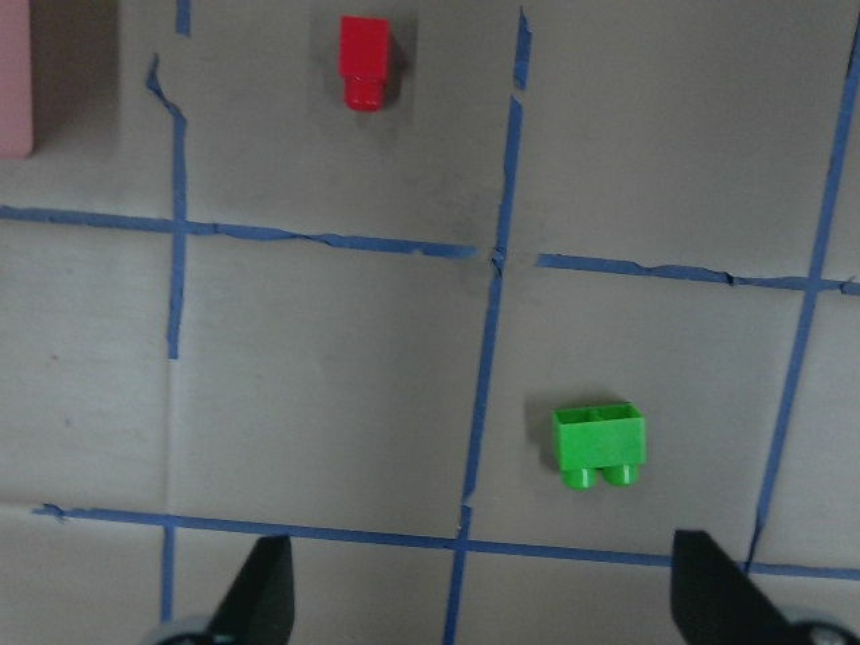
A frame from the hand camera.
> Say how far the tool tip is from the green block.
32.1 cm
